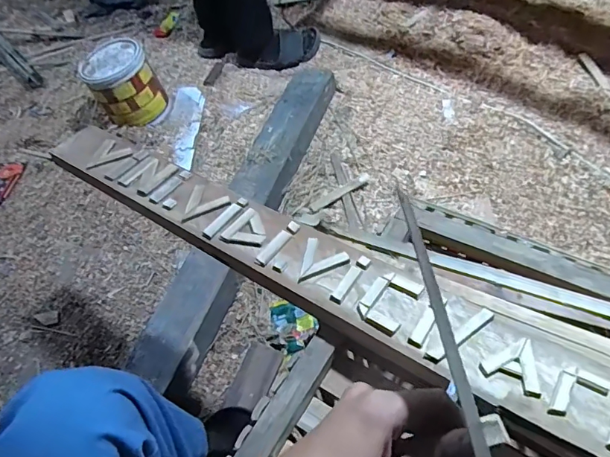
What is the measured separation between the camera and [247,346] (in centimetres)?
87.4

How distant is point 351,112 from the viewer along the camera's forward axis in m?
1.257

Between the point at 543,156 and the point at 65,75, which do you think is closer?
the point at 543,156

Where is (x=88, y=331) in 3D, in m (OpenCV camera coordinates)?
(-0.458, 0.218, 0.955)

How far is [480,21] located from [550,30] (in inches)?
7.30

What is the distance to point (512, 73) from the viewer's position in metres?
1.210

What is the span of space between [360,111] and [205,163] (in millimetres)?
439

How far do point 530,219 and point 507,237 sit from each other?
0.554m

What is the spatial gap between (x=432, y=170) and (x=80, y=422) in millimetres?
957

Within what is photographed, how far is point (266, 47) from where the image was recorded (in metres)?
1.526

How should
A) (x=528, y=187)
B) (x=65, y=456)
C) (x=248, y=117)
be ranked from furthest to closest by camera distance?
(x=248, y=117)
(x=528, y=187)
(x=65, y=456)

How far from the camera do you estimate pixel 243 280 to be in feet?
3.192

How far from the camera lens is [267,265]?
0.508 metres

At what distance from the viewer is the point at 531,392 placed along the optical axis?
0.389 meters

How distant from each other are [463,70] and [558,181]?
0.409 meters

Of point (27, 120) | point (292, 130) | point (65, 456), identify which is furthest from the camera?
point (27, 120)

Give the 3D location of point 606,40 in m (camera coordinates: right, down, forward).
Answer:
(0.763, -0.477, 1.203)

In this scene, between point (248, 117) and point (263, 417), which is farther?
point (248, 117)

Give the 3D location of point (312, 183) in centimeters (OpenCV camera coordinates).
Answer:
(1.7, -10.9, 112.2)

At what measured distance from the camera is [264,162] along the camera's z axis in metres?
1.099

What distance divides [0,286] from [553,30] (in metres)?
1.521

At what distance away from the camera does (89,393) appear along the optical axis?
0.346 m

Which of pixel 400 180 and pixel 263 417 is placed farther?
pixel 400 180
